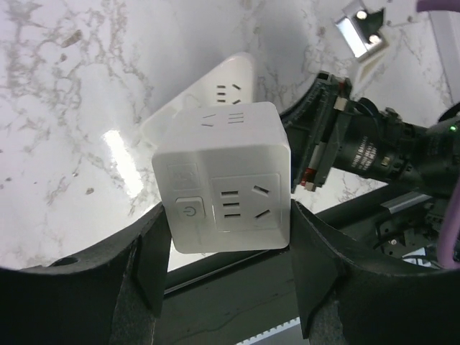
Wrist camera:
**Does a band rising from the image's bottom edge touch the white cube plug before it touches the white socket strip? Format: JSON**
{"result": "yes"}

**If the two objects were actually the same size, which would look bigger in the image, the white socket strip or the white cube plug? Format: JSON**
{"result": "the white cube plug"}

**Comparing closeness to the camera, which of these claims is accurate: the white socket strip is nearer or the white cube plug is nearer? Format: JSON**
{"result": "the white cube plug is nearer"}

